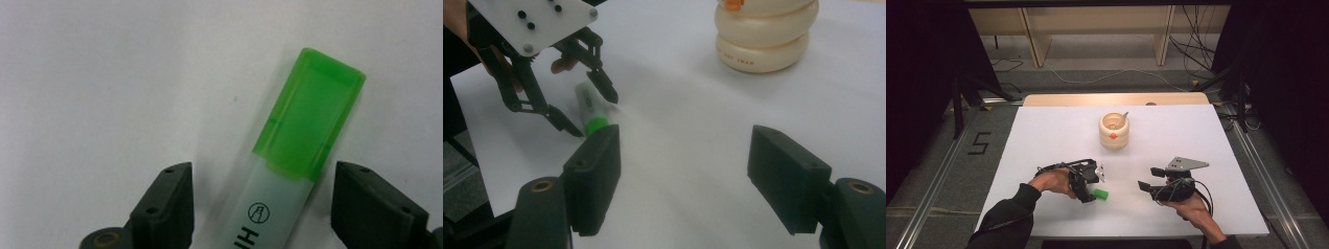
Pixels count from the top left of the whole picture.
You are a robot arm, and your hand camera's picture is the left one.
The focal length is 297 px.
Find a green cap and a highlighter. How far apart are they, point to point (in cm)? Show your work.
Green cap: at (308, 123), depth ≈ 9.9 cm
Highlighter: at (271, 204), depth ≈ 10.0 cm
Gap in the image plane ≈ 3.0 cm
Depth gap = 10.0 − 9.9 = 0.1 cm
Straight-line distance = √(gap in the image plane² + depth gap²) = √(3.0² + 0.1²) = 3.0 cm
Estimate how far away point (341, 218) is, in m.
0.090
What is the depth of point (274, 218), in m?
0.100
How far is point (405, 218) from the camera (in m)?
0.065
